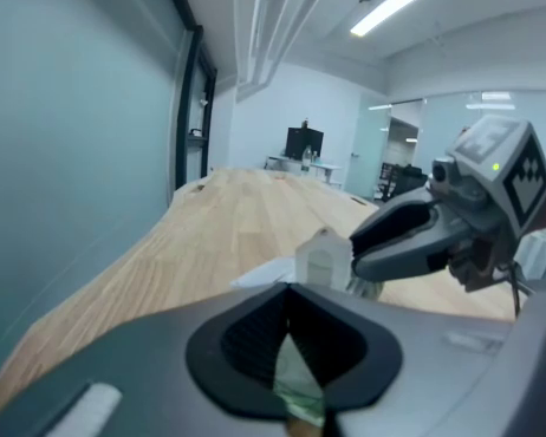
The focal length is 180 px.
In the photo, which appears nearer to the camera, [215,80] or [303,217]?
[303,217]

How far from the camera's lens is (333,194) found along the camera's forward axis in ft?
2.79

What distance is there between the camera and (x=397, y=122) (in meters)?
3.34

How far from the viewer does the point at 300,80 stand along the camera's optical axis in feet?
9.28

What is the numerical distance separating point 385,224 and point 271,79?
3.30 meters

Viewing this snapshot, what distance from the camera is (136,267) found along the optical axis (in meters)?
0.23

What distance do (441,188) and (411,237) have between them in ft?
0.23

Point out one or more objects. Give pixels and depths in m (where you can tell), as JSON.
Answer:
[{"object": "pack", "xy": [301, 392]}, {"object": "raised wipe", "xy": [320, 256], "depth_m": 0.136}, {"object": "long wooden table", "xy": [247, 220], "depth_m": 0.440}]

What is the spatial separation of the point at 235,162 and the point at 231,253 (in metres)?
3.24

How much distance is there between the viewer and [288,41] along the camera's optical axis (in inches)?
51.39

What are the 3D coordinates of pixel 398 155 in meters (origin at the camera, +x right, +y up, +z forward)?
(3.030, 1.472, 3.523)

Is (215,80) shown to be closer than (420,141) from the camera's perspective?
Yes

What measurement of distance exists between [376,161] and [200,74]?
3961 mm

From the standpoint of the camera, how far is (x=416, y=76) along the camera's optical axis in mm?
2231

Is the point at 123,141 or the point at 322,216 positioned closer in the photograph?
the point at 322,216

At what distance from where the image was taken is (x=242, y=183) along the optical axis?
0.81 meters

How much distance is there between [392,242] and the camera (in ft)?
0.44

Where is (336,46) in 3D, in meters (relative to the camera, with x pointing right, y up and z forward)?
(1.281, 3.574, 2.579)
